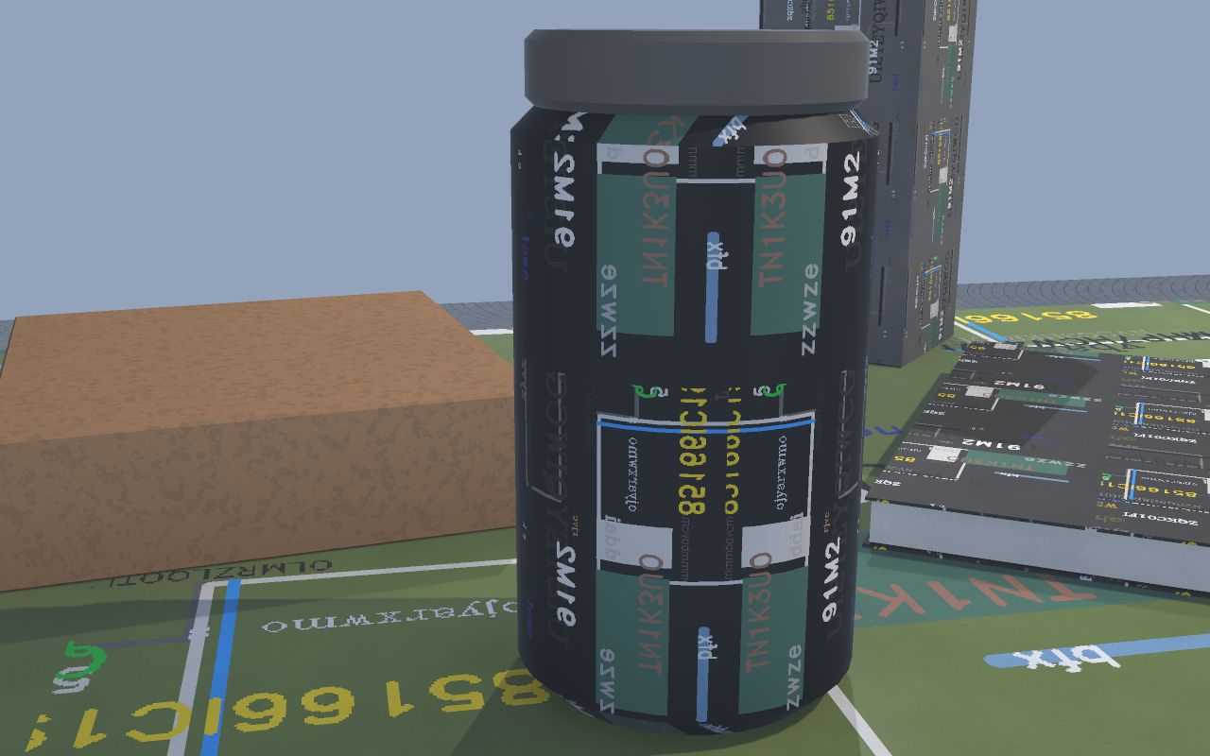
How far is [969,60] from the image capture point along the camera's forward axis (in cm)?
59.5

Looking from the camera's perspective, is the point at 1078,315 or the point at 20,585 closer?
the point at 20,585

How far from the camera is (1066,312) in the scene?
2.249 ft

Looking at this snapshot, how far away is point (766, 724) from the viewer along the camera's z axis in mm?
280

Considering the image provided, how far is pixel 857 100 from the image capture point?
25.9 centimetres

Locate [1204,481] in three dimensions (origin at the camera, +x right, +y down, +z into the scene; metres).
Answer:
(0.173, 0.030, 0.387)

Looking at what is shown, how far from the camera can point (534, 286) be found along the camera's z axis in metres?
0.265

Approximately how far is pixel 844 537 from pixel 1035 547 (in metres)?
0.107

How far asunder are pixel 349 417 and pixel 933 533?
164 mm

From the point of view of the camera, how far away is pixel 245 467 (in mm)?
358

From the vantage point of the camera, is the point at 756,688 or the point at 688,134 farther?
the point at 756,688

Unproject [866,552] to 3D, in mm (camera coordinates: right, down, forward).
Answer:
(73, 49, 373)

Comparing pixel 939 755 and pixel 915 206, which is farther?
pixel 915 206

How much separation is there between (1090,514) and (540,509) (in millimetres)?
167

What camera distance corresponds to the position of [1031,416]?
0.451 metres

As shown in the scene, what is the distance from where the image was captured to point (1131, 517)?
1.176ft

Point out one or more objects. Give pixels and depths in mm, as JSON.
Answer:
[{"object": "box", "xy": [246, 435], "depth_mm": 356}]

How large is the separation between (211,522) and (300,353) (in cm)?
8.1
